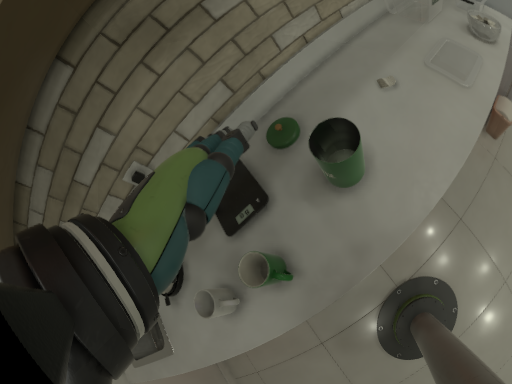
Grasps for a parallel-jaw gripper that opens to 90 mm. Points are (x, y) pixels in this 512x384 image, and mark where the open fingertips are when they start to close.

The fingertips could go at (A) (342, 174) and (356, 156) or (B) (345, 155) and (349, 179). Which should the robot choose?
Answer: B

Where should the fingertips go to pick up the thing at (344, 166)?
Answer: [[344, 156], [371, 158]]

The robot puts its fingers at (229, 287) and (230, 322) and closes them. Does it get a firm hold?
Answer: No

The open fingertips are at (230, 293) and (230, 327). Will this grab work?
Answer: No

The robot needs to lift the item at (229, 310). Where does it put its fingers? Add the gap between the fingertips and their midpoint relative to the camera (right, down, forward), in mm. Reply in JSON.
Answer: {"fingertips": [[208, 287], [218, 318]], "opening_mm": 90, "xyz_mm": [-112, 288, 459]}

